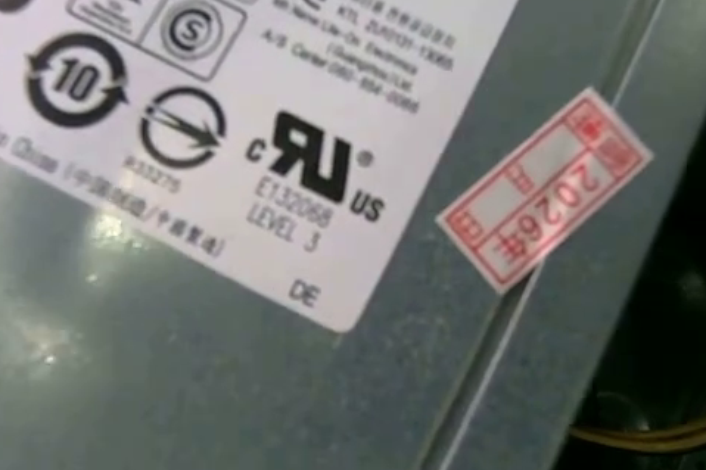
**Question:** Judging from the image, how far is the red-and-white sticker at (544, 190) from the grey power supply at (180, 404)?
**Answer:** 2.9 centimetres

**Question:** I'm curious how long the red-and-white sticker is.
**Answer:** 1.5 centimetres

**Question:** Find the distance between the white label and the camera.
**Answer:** 4.2 centimetres

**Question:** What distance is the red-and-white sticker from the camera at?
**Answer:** 4.1 centimetres

